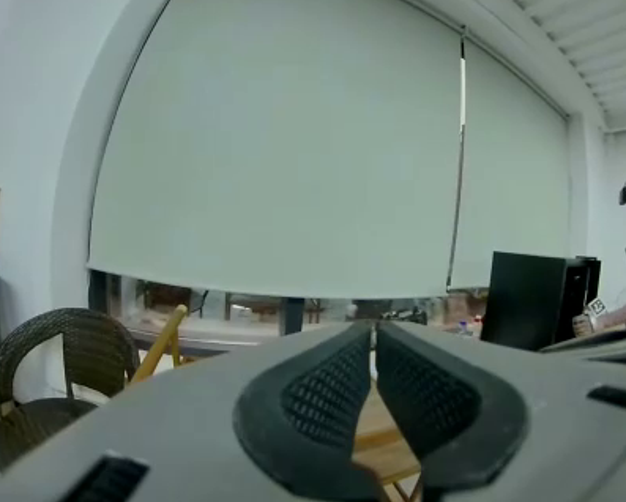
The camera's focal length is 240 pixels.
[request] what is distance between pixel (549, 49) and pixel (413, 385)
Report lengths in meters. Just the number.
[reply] 2.760
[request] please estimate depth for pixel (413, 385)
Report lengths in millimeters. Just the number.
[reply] 78
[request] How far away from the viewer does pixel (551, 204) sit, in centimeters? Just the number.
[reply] 149.2
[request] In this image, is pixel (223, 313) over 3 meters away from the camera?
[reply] no
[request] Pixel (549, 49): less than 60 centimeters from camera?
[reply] no
